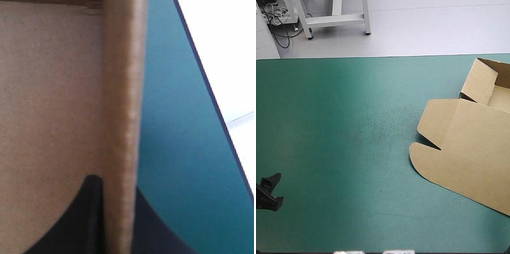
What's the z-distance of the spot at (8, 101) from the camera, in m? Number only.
0.145
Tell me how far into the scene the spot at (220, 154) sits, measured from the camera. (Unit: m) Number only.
0.195
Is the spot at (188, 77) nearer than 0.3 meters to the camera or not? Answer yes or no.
Yes
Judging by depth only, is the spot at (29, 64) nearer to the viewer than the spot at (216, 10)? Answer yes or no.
Yes
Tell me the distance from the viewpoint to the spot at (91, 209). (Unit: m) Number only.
0.092
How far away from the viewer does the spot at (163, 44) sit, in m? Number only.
0.181
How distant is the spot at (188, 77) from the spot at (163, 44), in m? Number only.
0.024
